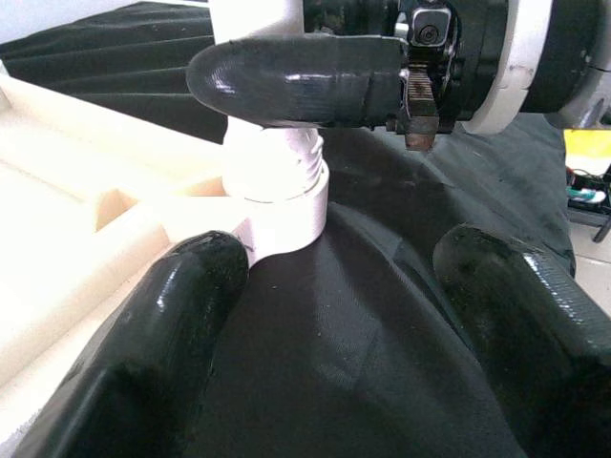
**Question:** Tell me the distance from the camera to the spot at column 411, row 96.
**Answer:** 12.0 centimetres

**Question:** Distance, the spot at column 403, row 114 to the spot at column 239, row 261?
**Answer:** 7.1 centimetres

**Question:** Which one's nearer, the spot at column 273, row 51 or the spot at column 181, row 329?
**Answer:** The spot at column 181, row 329

